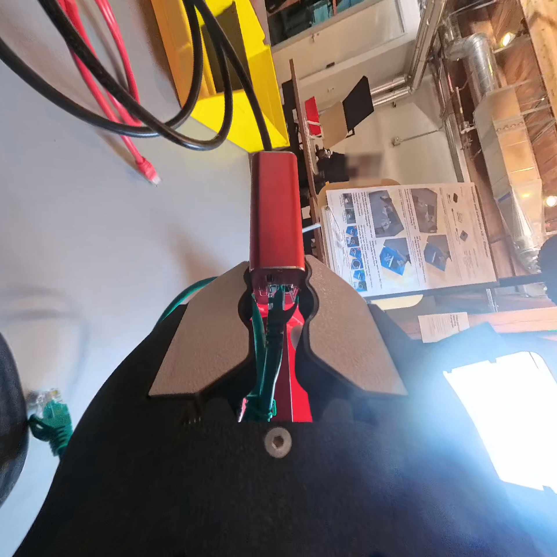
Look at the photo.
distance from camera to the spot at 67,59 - 19.8 cm
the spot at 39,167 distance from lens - 16.8 cm
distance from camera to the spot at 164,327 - 8.3 cm
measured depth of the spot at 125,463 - 4.9 cm
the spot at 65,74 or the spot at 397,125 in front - the spot at 65,74
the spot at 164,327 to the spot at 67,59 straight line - 27.2 cm
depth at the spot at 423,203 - 62.1 cm
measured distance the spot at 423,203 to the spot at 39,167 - 72.8 cm
